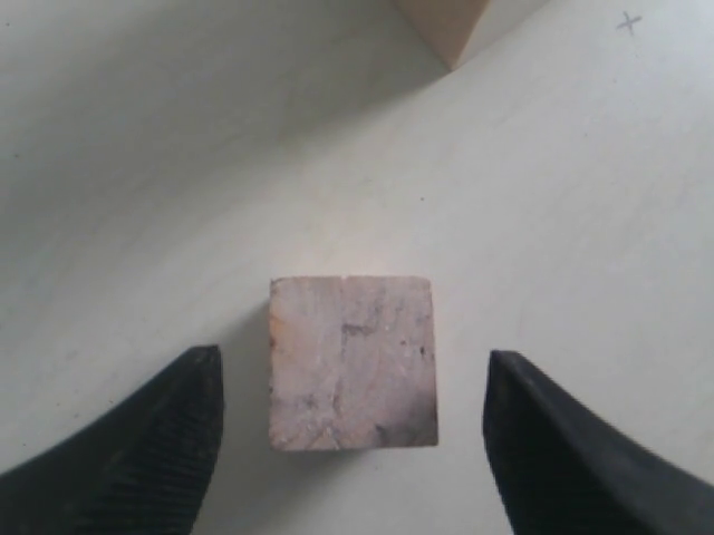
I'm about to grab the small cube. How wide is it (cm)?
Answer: 4 centimeters.
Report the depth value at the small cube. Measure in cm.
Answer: 13 centimeters.
